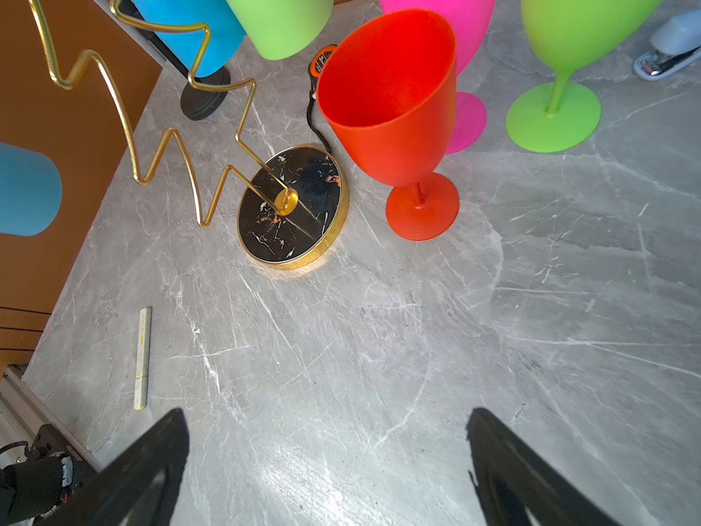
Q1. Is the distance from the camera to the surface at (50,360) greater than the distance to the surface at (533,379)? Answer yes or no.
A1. yes

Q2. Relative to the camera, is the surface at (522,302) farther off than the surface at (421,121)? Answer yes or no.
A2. yes

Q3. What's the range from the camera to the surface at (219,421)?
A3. ~33.6 cm

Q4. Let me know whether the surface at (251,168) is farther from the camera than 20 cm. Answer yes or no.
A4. yes

